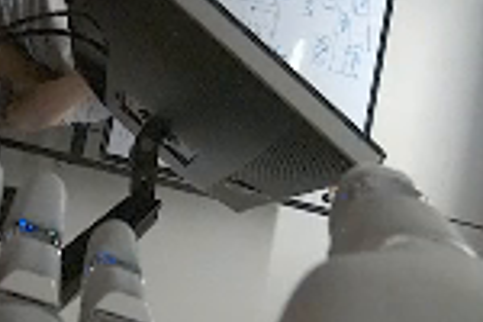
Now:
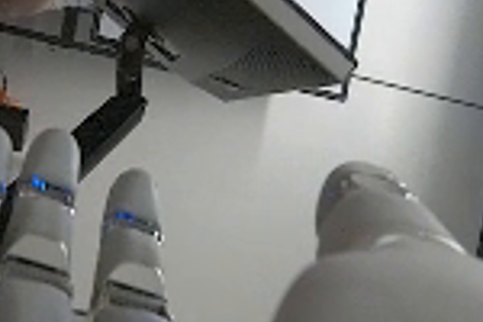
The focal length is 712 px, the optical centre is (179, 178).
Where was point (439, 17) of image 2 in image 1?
[445, 140]
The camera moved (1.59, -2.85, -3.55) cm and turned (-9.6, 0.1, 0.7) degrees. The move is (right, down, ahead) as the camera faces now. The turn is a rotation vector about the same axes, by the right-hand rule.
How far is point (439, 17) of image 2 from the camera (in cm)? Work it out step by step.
Match in image 1: (445, 140)
Lens distortion: small, but non-square pixels can throw off triangulation
Estimated depth ≈ 234.6 cm
